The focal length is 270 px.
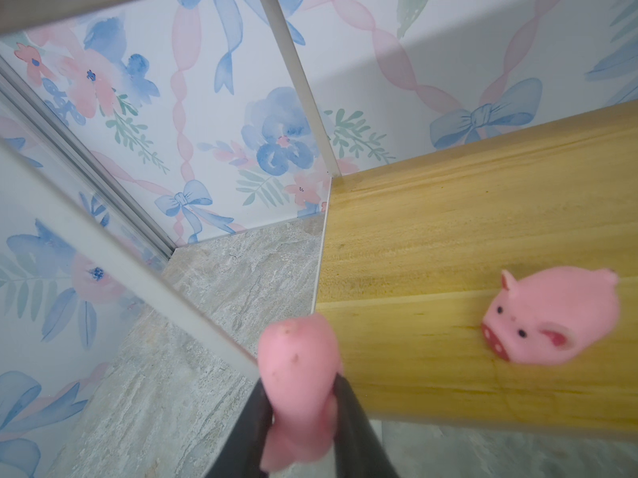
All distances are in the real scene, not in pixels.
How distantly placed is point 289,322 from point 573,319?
10.7cm

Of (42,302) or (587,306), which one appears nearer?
(587,306)

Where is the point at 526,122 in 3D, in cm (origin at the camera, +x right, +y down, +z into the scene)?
(30.3, -16.1, 41.6)

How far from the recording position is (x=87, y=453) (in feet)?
1.140

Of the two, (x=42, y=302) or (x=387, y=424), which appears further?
(x=42, y=302)

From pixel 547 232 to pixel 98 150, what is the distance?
0.679 metres

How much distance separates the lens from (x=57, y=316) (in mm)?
437

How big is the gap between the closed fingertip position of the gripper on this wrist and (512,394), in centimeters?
9.1

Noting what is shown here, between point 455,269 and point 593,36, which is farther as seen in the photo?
point 593,36

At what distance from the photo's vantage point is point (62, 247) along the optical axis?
46.0cm

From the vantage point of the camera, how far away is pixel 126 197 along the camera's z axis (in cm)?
56.2

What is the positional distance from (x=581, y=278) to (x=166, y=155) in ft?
1.906

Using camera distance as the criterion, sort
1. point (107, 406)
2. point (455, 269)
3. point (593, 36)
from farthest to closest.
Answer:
1. point (107, 406)
2. point (593, 36)
3. point (455, 269)

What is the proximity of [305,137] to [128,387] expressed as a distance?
0.469 meters

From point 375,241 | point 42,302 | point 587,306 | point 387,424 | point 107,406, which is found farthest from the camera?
point 42,302

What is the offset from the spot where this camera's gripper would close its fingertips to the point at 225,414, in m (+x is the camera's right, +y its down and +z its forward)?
(-0.108, 0.151, 0.228)

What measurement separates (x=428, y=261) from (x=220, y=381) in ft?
1.043

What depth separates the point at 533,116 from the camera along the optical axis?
41.1 centimetres

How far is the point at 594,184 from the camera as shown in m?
0.170

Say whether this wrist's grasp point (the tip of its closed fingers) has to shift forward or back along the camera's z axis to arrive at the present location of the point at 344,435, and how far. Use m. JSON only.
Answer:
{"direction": "back", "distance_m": 0.024}

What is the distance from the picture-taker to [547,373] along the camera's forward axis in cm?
11.9

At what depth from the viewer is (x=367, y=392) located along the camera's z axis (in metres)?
0.135

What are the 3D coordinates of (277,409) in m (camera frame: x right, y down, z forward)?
(-0.013, 0.049, 0.081)

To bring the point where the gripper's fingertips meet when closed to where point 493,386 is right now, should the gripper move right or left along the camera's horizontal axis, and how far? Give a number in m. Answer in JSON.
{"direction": "right", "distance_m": 0.082}

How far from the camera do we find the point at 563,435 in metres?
0.112

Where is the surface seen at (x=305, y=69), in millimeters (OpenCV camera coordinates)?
(-22, -232, 392)

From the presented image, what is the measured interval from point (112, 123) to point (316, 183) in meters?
0.384
